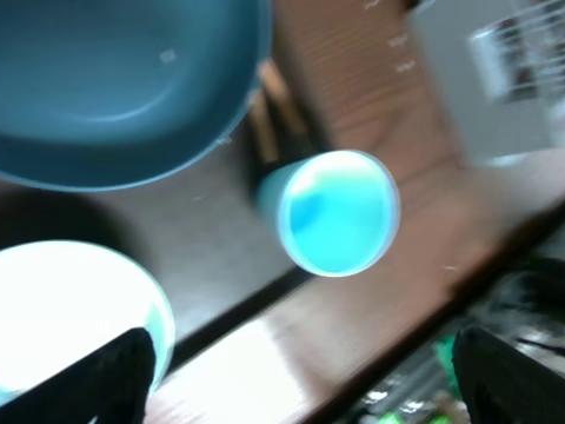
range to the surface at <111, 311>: 25.4cm
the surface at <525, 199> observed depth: 41.5cm
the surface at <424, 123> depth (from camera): 35.1cm
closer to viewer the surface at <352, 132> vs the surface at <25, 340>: the surface at <25, 340>
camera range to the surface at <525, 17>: 25.3cm
